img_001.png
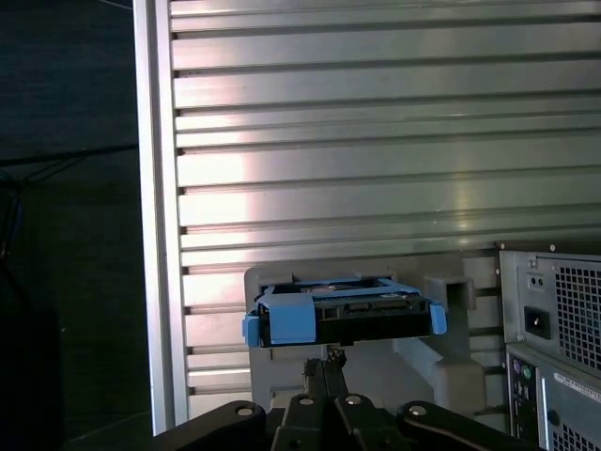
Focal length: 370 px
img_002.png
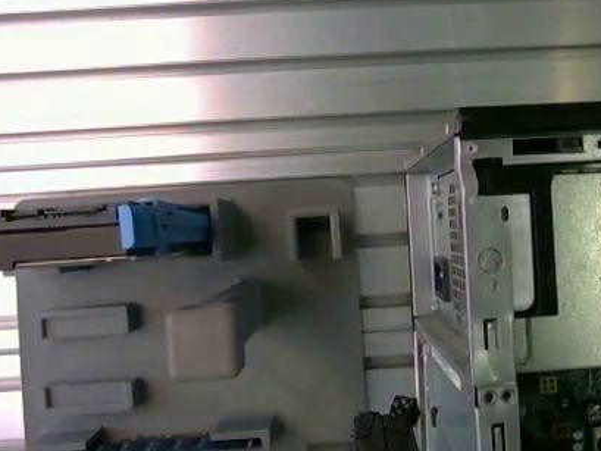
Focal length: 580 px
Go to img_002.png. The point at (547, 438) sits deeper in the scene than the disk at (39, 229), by 12 centimeters.
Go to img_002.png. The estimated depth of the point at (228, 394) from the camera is 38 centimeters.
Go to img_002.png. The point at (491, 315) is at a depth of 21 centimeters.
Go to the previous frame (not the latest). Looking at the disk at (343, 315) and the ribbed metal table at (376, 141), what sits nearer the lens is the disk.
